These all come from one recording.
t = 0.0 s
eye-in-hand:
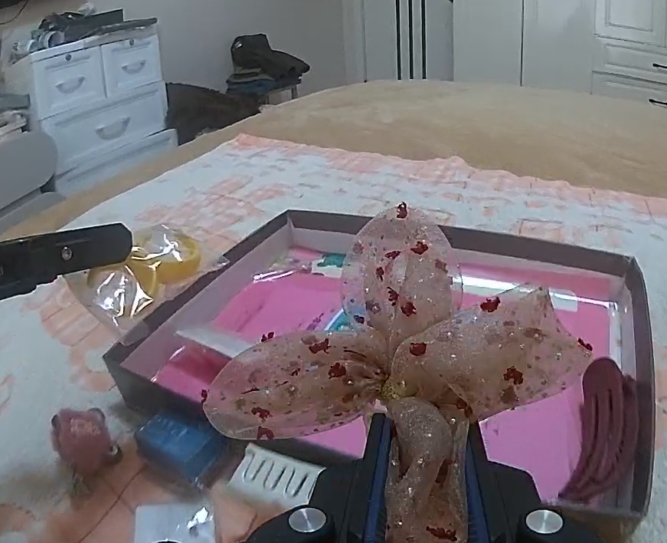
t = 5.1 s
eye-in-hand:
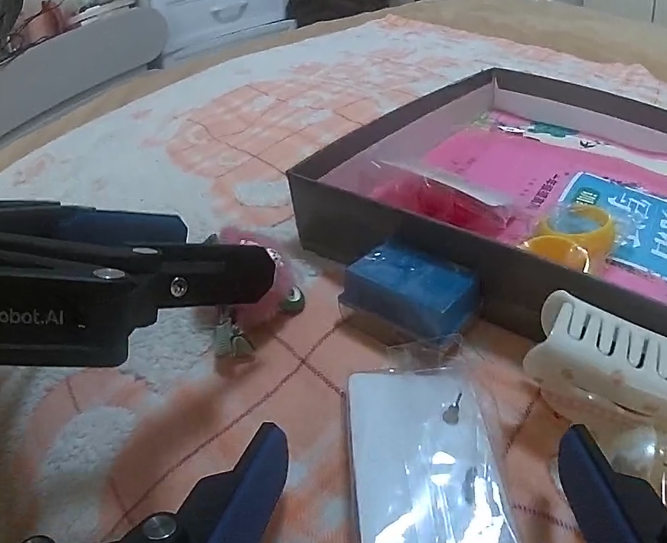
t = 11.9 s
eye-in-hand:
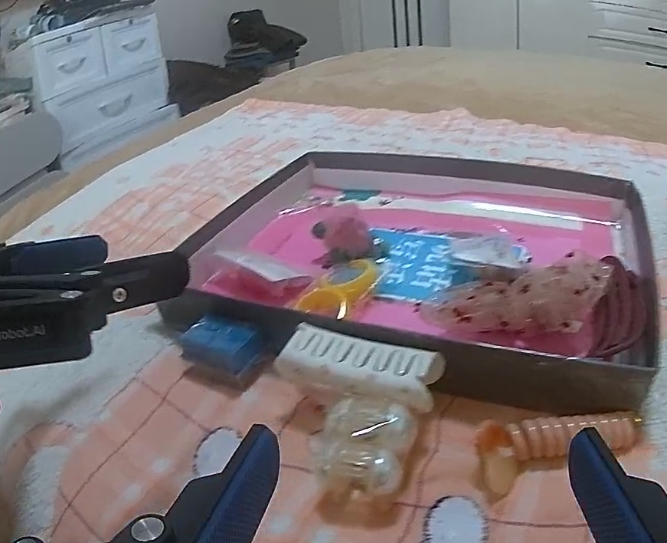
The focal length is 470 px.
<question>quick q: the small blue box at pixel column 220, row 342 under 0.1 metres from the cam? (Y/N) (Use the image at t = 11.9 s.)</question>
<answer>N</answer>
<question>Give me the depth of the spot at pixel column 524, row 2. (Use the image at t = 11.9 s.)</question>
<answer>About 2.146 metres.</answer>
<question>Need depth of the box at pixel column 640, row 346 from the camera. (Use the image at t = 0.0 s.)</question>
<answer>Estimated at 0.226 metres.</answer>
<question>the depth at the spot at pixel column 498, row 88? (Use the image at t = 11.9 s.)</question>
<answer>The spot at pixel column 498, row 88 sits about 0.843 metres away.</answer>
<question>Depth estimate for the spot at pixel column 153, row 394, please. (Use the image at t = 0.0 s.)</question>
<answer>It's roughly 0.248 metres from the lens.</answer>
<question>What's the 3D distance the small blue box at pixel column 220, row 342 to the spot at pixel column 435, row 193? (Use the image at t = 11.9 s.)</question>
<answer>They're about 0.248 metres apart.</answer>
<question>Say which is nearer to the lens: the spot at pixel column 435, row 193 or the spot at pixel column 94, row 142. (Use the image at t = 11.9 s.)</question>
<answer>It's the spot at pixel column 435, row 193.</answer>
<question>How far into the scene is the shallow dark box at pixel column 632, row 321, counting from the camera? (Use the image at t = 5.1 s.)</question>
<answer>Its depth is about 0.124 metres.</answer>
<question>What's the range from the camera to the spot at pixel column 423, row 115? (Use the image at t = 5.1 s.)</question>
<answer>It's 0.284 metres away.</answer>
